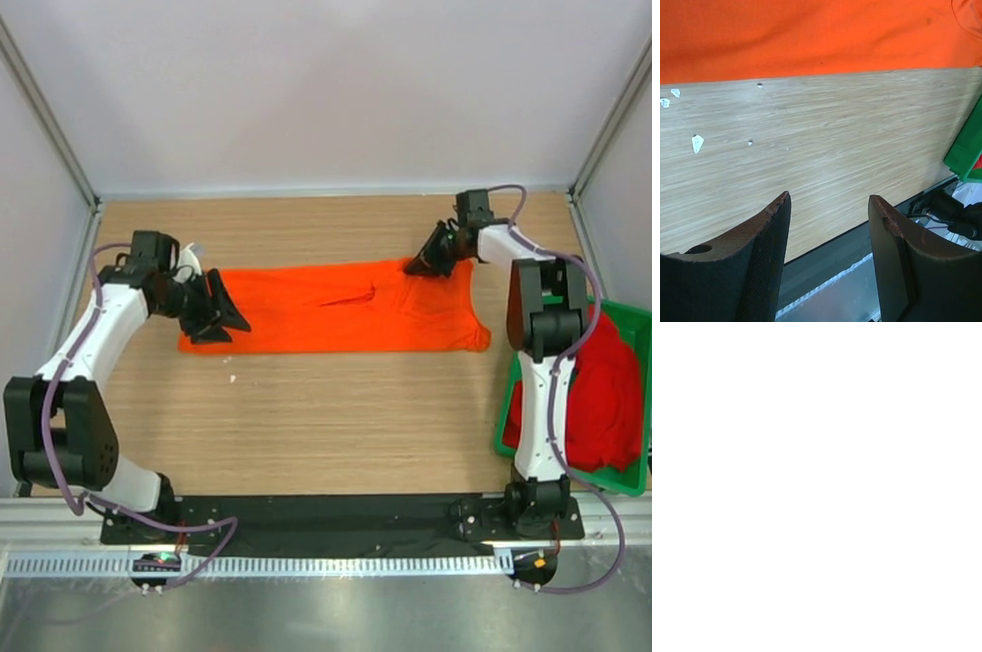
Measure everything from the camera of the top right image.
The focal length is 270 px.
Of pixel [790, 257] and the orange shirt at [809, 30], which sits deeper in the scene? pixel [790, 257]
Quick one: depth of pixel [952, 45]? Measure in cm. roughly 36.2 cm
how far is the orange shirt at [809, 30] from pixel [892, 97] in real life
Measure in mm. roughly 166 mm
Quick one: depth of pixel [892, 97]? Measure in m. roughly 0.356 m
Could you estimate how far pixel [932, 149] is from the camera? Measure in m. roughly 0.513 m
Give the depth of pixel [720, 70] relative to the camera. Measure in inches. roughly 8.1 in
